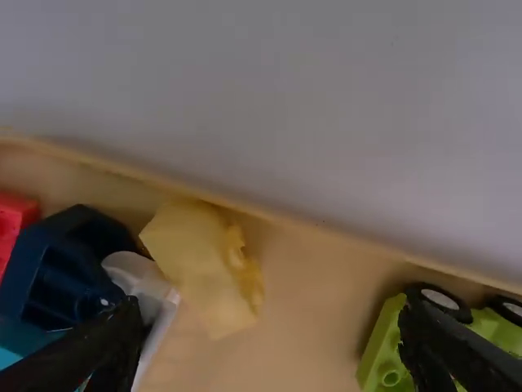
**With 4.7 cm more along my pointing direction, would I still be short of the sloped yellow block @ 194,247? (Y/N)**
N

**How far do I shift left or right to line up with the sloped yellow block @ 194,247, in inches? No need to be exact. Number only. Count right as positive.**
-1

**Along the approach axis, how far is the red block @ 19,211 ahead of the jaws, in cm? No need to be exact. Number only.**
3

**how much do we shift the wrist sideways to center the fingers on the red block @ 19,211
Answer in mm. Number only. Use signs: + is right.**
-93

